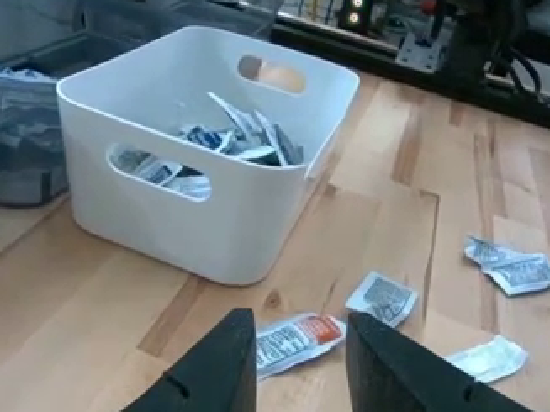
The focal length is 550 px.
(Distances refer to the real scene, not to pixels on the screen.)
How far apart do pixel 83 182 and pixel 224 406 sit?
26.7cm

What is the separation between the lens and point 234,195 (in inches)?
10.89

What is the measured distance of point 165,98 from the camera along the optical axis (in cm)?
40.8

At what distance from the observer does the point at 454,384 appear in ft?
0.24

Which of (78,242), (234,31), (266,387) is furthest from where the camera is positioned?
(234,31)

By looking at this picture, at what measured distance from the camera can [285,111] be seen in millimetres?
433

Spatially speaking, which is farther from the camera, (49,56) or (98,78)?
(49,56)

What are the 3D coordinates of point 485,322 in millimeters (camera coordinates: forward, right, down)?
(336, 129, 72)

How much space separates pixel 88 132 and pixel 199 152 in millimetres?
67

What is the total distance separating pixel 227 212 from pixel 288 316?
0.07 meters

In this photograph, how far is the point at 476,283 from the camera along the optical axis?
0.37 m

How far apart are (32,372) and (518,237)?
363mm

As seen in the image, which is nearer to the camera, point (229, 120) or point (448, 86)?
point (229, 120)

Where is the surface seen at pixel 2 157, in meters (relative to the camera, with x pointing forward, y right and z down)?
(0.335, -0.170, -0.030)

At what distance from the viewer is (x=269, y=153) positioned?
349mm

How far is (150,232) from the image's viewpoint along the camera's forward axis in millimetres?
310

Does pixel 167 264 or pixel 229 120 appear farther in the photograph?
pixel 229 120

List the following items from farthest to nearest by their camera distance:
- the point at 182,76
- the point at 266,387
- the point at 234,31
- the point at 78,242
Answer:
the point at 234,31, the point at 182,76, the point at 78,242, the point at 266,387

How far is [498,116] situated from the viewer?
0.67 m

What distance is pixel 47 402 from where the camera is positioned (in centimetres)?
22.5

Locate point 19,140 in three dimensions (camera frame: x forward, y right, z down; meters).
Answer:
(0.349, -0.166, -0.042)

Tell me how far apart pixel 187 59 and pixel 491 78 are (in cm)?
46.0

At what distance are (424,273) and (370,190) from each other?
101 millimetres
